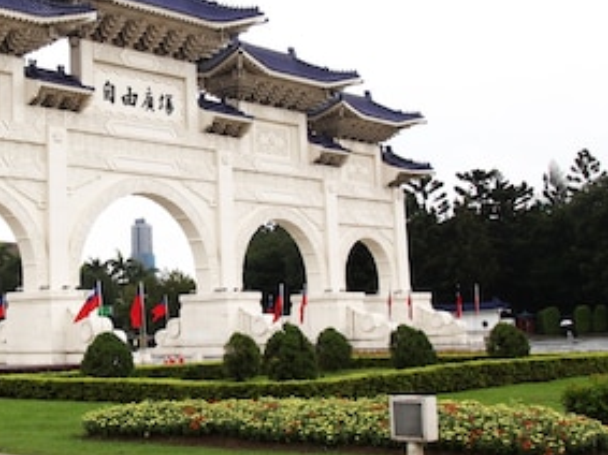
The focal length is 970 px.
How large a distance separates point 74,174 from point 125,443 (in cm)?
1887

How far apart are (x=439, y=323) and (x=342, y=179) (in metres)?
6.81

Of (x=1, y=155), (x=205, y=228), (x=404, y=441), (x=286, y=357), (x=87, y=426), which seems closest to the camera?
(x=404, y=441)

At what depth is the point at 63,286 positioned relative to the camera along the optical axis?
91.4ft

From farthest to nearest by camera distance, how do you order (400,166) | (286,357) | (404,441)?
(400,166), (286,357), (404,441)

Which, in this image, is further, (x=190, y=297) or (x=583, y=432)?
(x=190, y=297)

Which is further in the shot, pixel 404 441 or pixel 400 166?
pixel 400 166

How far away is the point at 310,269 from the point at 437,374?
20.6 meters

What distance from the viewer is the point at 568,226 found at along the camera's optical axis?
59039mm

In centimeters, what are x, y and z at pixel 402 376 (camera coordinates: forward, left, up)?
(1642, -160, -246)

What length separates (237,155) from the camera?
34261mm

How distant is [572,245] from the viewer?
5768 centimetres

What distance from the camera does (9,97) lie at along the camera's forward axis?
89.9 feet

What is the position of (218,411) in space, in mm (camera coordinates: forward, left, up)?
(11082, 990, -2095)

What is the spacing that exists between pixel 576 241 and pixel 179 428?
48.9 metres

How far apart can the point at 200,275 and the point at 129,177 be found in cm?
472

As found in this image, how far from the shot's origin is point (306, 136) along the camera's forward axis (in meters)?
37.4

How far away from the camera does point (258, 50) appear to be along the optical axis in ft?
121

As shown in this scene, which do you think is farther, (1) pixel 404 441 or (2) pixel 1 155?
(2) pixel 1 155

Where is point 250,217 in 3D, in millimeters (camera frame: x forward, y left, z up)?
(34559, 1940, 353)

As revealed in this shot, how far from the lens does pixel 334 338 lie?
21.3 metres

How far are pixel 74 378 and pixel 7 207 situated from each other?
11.2 meters

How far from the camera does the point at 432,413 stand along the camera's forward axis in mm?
8467
